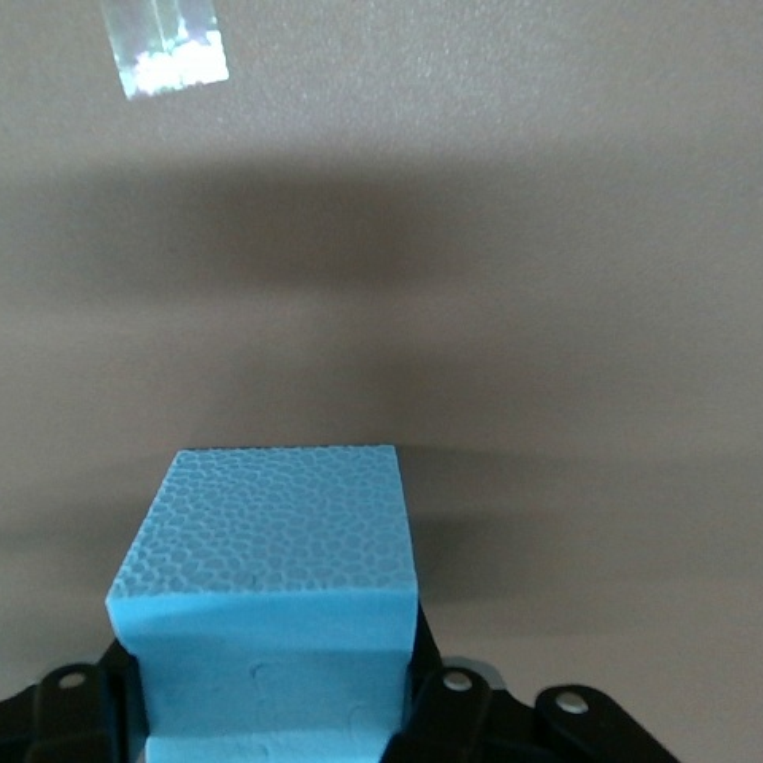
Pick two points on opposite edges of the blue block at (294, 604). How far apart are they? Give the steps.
True span ≈ 6.0 cm
Opposite edges: (107, 604), (417, 604)
Apparent span = 417 − 107 = 310 px
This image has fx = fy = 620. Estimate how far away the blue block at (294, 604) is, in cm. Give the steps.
Depth = focal length × true span / apparent span = 620 × 6.0 / 310 = 12.0 cm
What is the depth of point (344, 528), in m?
0.14
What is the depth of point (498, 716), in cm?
11.0
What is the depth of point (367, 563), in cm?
12.5
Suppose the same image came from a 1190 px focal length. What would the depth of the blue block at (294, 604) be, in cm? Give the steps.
Depth = focal length × true span / apparent span = 1190 × 6.0 / 310 = 23.0 cm
